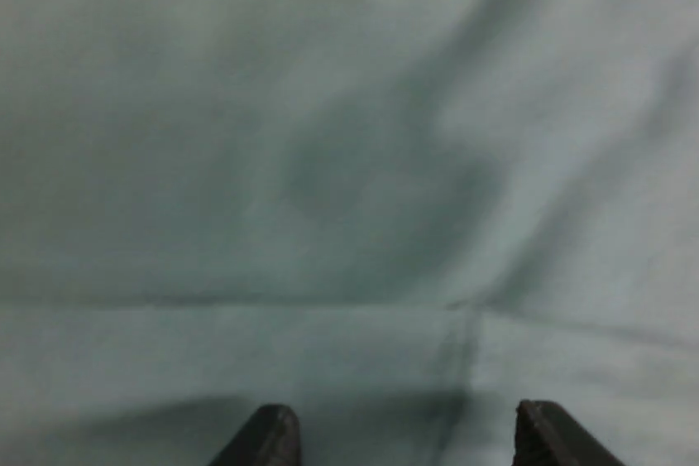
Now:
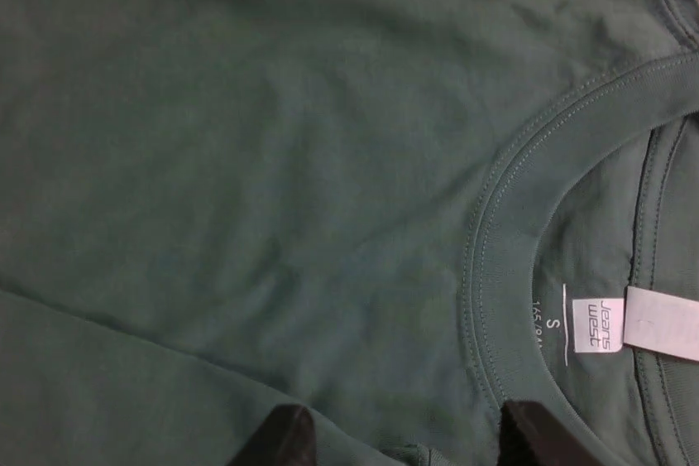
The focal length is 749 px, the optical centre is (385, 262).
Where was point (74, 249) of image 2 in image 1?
out of view
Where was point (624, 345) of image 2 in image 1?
out of view
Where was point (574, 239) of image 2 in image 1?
out of view
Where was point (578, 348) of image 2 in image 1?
out of view
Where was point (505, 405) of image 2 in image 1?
on the gripper
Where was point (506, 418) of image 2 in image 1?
on the gripper
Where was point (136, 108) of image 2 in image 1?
out of view
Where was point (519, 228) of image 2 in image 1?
out of view
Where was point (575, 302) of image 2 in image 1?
out of view
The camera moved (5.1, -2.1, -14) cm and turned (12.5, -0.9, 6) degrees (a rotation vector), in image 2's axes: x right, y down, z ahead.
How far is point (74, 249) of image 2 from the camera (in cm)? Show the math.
In image 1: out of view, so can't triangulate
Estimated depth ≈ 27.1 cm
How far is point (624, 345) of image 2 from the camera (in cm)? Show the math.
In image 1: out of view, so can't triangulate
Estimated depth ≈ 28.2 cm
